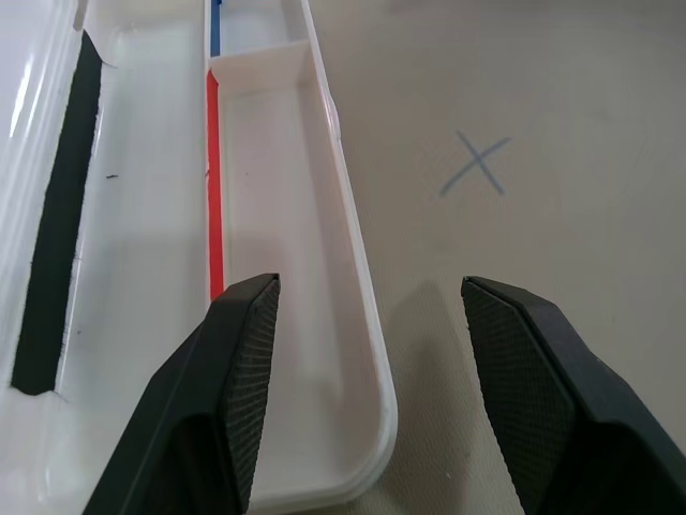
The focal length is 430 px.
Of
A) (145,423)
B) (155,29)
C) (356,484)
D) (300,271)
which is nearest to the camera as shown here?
(145,423)

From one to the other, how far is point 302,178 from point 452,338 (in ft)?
0.246

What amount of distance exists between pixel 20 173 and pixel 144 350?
0.197 ft

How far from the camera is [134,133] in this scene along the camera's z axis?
161mm

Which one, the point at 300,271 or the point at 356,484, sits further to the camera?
the point at 300,271

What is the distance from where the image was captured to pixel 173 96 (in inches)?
6.74

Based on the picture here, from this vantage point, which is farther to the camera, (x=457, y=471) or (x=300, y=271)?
(x=300, y=271)

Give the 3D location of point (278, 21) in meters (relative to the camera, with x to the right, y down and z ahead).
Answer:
(-0.029, -0.110, 0.192)

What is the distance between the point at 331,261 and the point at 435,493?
70 millimetres

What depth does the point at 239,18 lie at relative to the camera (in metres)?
0.195

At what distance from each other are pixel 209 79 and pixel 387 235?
90mm

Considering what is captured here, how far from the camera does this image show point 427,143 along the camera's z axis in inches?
6.24

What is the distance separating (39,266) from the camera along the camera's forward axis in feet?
0.381

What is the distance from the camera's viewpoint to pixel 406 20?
19.6cm

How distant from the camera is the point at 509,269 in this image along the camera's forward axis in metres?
0.131

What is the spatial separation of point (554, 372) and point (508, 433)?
1.9cm

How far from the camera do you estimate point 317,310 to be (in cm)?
12.6

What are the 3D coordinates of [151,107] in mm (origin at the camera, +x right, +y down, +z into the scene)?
(-76, -61, 168)

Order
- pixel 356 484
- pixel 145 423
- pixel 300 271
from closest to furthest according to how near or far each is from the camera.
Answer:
pixel 145 423
pixel 356 484
pixel 300 271

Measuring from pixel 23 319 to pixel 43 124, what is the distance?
0.059 m

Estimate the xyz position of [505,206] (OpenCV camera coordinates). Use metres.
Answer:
(0.056, -0.018, 0.143)

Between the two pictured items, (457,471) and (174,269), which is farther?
(174,269)

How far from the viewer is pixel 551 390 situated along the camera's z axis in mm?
63
